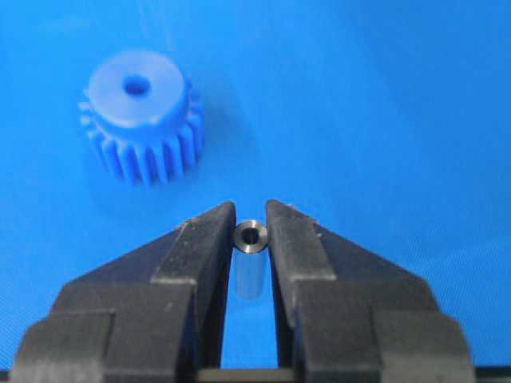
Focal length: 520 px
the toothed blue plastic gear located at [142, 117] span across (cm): 6.2
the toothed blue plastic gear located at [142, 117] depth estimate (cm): 25.3
